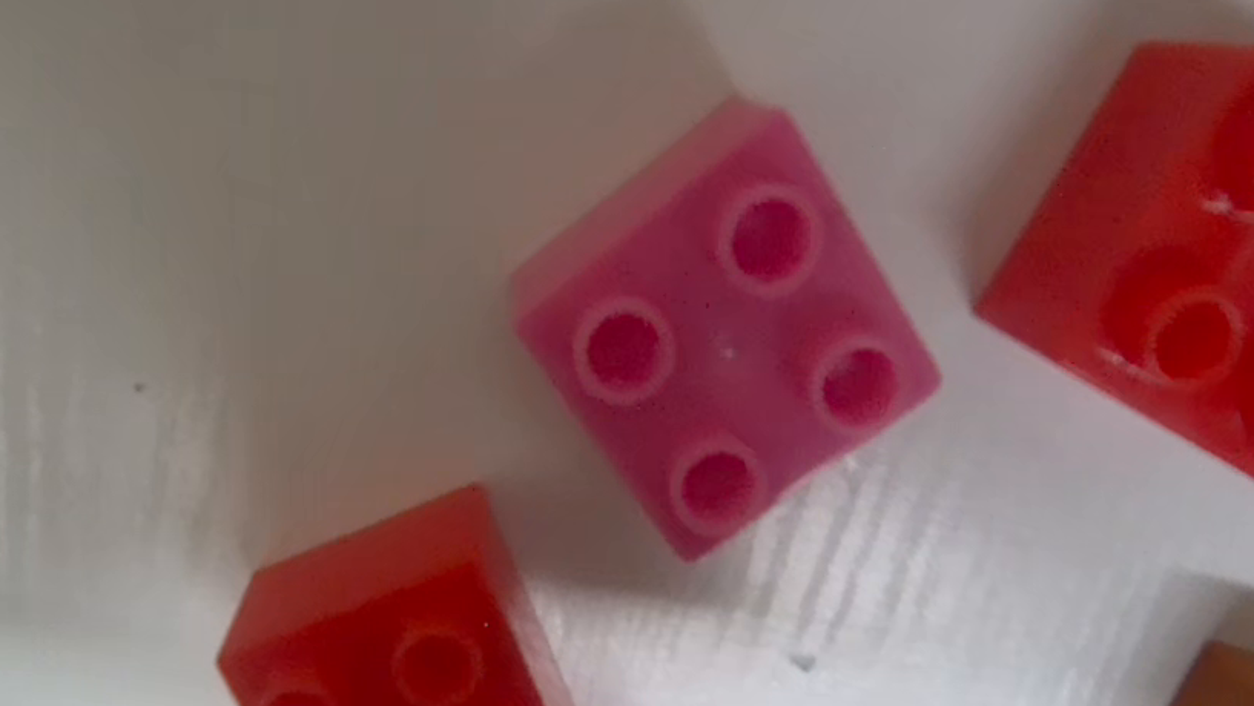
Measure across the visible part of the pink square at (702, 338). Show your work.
Actual span ≈ 3.1 cm
Edge pixels: (582, 425), (855, 229)
Apparent span = √((855 − 582)² + (425 − 229)²) = 336 px
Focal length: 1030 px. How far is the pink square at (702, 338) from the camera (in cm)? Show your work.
Depth = focal length × actual span ÷ apparent span = 1030 × 3.1 ÷ 336 = 9.5 cm
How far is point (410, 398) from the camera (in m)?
0.121
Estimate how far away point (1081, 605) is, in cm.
13.3
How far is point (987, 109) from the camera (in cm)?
11.2
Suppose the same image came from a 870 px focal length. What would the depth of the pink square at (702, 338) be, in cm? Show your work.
Depth = focal length × actual span ÷ apparent span = 870 × 3.1 ÷ 336 = 8.0 cm
